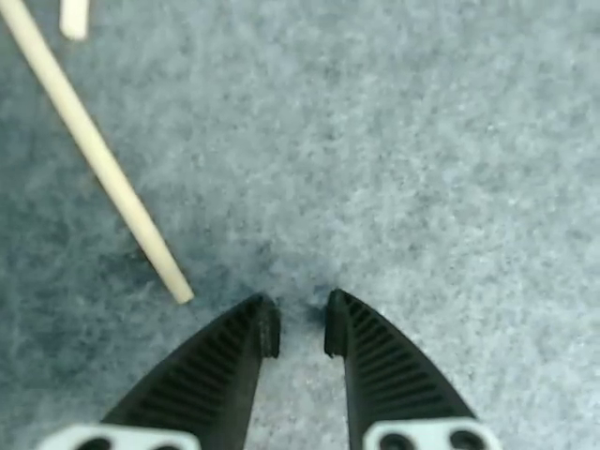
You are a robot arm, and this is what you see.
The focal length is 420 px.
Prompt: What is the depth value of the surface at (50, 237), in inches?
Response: about 4.3 in

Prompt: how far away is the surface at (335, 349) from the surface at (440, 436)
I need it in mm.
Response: about 41 mm

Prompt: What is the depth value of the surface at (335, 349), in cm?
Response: about 11.1 cm

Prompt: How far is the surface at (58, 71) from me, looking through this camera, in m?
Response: about 0.101 m

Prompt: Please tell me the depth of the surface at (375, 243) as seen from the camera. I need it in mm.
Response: about 118 mm

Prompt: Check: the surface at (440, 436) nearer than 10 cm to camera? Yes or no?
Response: yes

